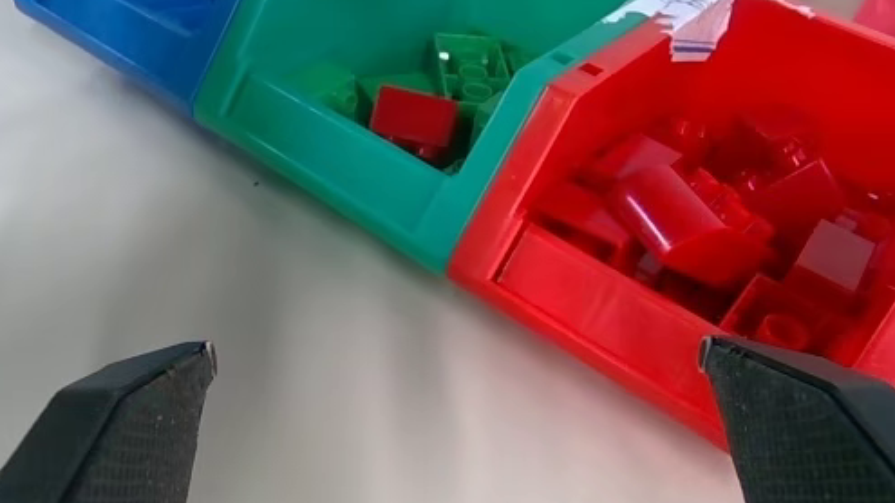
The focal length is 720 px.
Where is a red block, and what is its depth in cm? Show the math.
Pixel: (829, 270)
Endpoints: (802, 250), (861, 280)
Size in the image = sqrt((861 - 802)^2 + (280 - 250)^2) = 66 px
True size ≈ 1.9 cm
Distance from the camera = focal length * true size / size in the image = 720 * 1.9 / 66 = 20.7 cm
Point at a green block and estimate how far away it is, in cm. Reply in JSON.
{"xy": [290, 29], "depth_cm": 26.9}
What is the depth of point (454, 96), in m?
0.30
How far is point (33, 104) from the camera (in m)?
0.32
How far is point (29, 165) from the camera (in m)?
0.29
